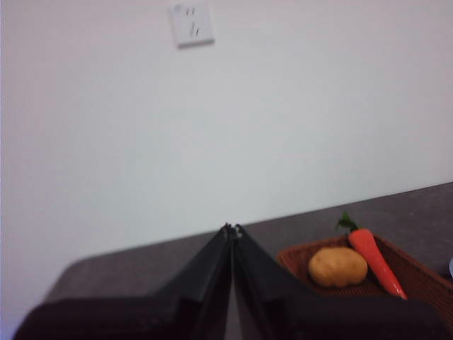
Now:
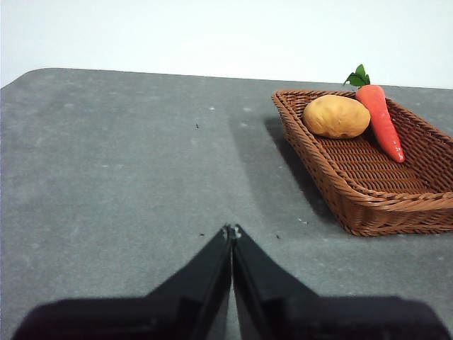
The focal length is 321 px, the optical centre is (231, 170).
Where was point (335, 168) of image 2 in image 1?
out of view
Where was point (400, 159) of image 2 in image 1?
hidden
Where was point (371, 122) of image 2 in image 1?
[369, 267]
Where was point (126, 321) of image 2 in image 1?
on the gripper
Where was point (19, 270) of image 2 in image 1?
out of view
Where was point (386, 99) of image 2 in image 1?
[376, 238]
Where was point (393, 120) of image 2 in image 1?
[388, 259]
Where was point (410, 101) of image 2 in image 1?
[403, 212]
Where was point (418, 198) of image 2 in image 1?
out of view
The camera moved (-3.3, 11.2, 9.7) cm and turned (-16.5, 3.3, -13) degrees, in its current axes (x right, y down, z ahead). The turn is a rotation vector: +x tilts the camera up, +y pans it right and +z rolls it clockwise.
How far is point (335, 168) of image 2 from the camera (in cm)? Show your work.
In image 1: out of view, so can't triangulate
Depth by eye ≈ 28.8 cm
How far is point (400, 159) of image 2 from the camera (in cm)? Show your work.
In image 1: hidden, so can't triangulate
Depth by eye ≈ 42.2 cm
